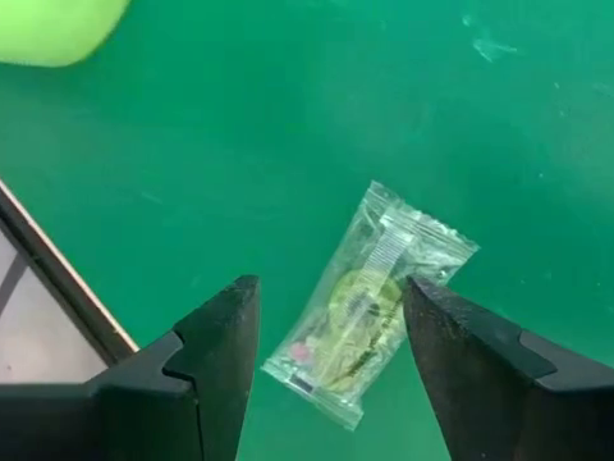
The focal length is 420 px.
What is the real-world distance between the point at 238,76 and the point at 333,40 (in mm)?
39

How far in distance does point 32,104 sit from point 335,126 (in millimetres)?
165

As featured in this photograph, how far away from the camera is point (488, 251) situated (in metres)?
0.128

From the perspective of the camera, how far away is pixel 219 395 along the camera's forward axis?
7.0cm

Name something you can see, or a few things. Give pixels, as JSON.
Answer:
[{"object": "clear-wrapped candy", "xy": [369, 304]}]

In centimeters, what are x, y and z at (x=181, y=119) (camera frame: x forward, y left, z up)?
(17.1, 5.2, 4.6)

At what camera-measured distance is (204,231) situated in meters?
0.172

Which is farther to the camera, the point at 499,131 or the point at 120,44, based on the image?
the point at 120,44

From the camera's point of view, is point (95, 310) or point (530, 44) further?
point (95, 310)

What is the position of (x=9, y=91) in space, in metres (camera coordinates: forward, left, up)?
(0.215, 0.156, 0.073)

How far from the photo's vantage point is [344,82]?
0.464ft

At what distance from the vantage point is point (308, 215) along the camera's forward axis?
0.497ft

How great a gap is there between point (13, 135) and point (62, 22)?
0.288ft

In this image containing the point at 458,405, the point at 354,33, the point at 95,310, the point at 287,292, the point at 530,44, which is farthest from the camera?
the point at 95,310

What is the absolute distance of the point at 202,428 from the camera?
0.206ft

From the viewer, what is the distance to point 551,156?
0.119 metres

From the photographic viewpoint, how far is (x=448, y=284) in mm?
133

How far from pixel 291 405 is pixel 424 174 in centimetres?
10.1
